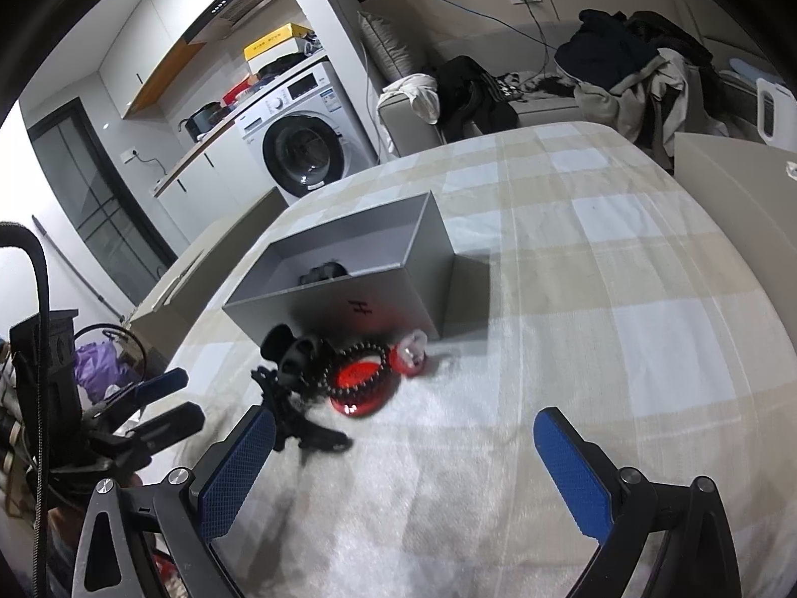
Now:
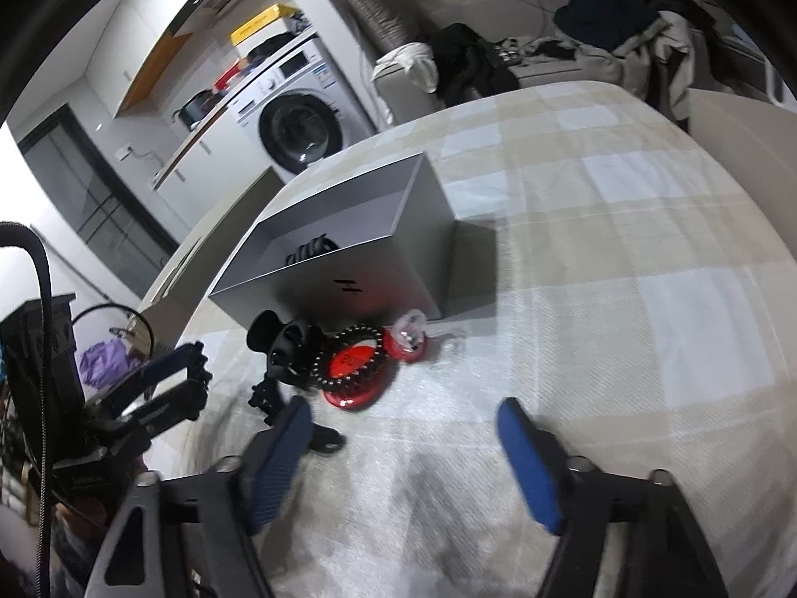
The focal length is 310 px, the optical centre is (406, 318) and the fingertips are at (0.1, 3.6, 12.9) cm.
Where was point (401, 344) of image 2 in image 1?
[405, 360]
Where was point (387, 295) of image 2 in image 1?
[394, 317]
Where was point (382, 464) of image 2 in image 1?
[384, 464]
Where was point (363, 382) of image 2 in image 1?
[369, 392]
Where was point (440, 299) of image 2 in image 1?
[438, 323]
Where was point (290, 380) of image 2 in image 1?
[299, 389]
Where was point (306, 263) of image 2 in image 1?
[322, 285]
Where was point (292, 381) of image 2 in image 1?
[301, 390]
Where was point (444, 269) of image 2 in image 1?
[443, 297]
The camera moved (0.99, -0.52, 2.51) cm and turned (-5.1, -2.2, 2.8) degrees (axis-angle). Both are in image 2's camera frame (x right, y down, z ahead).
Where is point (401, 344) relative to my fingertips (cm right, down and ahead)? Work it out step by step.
In image 1: (405, 360)
Lens distortion: small
Corrected for the turn = (405, 360) rotated by (5.1, 2.2, -2.8) degrees = (418, 332)
Parallax in x = 418 - 401 = 17 px
Pixels from centre = 418 - 406 = 12 px
Depth = (focal length × move right - pixels from centre × move ahead) / parallax = (310 × 0.99 - 12 × 2.51) / 17 = (306.9 - 30.12) / 17 = 276.78 / 17 = 16.3 cm
Right of the camera = (x - centre x) × depth / focal length = (401 - 406) × 16.3 / 310 = -0.3 cm
Down from the camera = (y - centre y) × depth / focal length = (344 - 318) × 16.3 / 310 = 1.4 cm
From the fingertips = (right, down, depth) - fingertips = (-0.3, 1.4, 16.3) - (0.1, 3.6, 12.9) = (-0.4, -2.2, 3.4) cm
If I closed now, would that point be between the fingertips? no
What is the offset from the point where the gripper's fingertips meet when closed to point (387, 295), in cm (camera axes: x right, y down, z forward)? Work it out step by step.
In image 1: (394, 317)
Lens distortion: small
Corrected for the turn = (394, 317) rotated by (5.1, 2.2, -2.8) degrees = (405, 290)
Parallax in x = 405 - 387 = 18 px
Pixels from centre = 405 - 406 = -1 px
Depth = (focal length × move right - pixels from centre × move ahead) / parallax = (310 × 0.99 - (-1) × 2.51) / 18 = (306.9 - (-2.51)) / 18 = 309.41 / 18 = 17.2 cm
Right of the camera = (x - centre x) × depth / focal length = (387 - 406) × 17.2 / 310 = -1.1 cm
Down from the camera = (y - centre y) × depth / focal length = (295 - 318) × 17.2 / 310 = -1.3 cm
From the fingertips = (right, down, depth) - fingertips = (-1.1, -1.3, 17.2) - (0.1, 3.6, 12.9) = (-1.2, -4.9, 4.3) cm
If I closed now, would that point be between the fingertips? no
